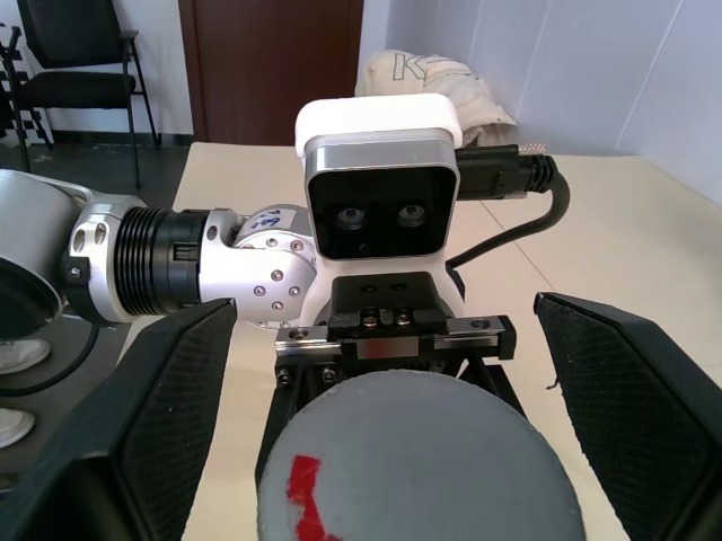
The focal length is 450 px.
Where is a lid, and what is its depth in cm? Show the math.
Location: (420, 464)
Opposite edges: (270, 455), (556, 455)
Apparent size = 556 − 270 = 286 px
True size ≈ 4.7 cm
Distance from the camera = focal length × true size / apparent size = 450 × 4.7 / 286 = 7.4 cm
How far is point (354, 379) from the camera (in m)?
0.084
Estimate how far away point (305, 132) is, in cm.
12.1
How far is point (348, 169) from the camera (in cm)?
11.3
